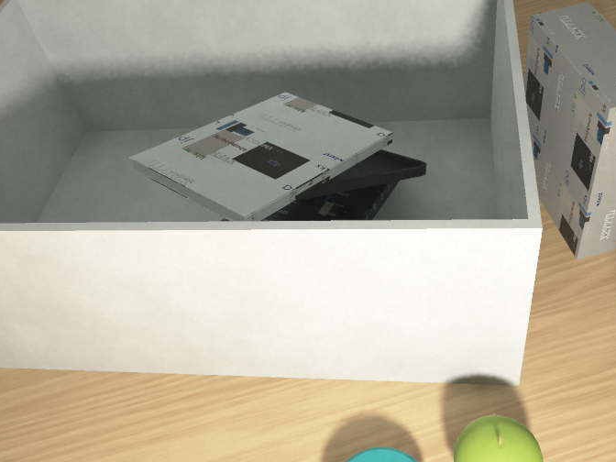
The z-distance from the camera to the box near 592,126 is 22.9 inches.
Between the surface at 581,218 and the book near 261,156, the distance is 12.9 inches.
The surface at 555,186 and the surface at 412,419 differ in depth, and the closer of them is the surface at 412,419.
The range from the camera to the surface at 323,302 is 21.6 inches.
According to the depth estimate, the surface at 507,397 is 23.6 inches from the camera.
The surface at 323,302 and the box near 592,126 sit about 11.4 inches from each other.
